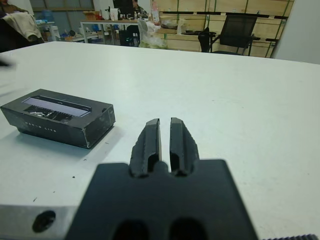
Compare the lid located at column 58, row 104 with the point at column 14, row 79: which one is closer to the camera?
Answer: The lid located at column 58, row 104 is closer to the camera.
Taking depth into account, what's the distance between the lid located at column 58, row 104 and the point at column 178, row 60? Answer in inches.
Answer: It's about 15.8 in.
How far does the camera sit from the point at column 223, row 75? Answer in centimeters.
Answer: I'd say 36.7 cm.
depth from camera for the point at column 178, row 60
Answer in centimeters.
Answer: 48.7 cm or so.
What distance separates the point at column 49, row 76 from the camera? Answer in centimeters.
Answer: About 35.2 cm.
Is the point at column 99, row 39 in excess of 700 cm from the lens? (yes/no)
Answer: no
